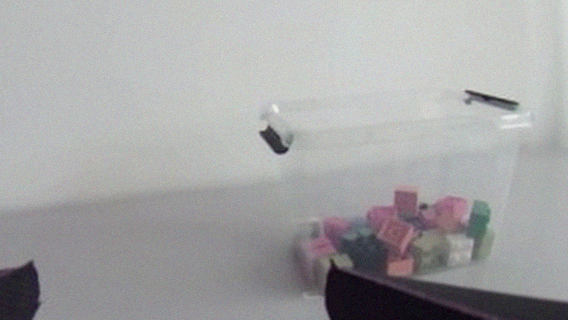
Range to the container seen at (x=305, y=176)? 409 millimeters
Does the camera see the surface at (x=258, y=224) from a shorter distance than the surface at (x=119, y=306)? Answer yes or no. No
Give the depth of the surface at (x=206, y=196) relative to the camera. 768 millimeters
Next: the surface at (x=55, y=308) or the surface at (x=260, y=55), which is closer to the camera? The surface at (x=55, y=308)
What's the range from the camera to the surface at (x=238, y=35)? 763 millimeters
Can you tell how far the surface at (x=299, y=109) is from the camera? 562 millimeters
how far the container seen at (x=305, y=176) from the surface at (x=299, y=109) 171 millimeters
